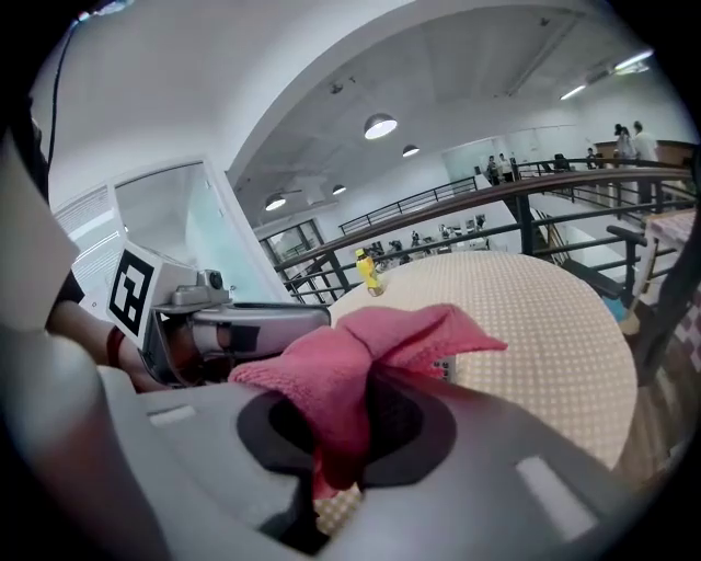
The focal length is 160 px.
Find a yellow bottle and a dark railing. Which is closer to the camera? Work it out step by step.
Yellow bottle: at (366, 265), depth ≈ 76.7 cm
Dark railing: at (458, 187), depth ≈ 633.7 cm
Comparison: 76.7 < 633.7
Closer to the camera: yellow bottle
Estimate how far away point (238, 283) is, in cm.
235.2
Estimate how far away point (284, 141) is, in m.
4.127
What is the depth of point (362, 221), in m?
8.883
